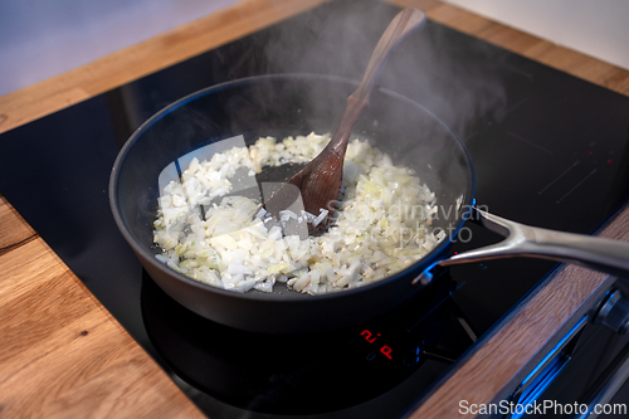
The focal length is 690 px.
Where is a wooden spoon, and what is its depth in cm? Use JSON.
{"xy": [332, 155], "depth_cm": 61.4}
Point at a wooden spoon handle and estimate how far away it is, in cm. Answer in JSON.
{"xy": [374, 72], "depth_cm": 60.6}
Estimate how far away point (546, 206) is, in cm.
60.2
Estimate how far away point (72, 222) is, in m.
0.58
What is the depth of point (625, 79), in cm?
75.3
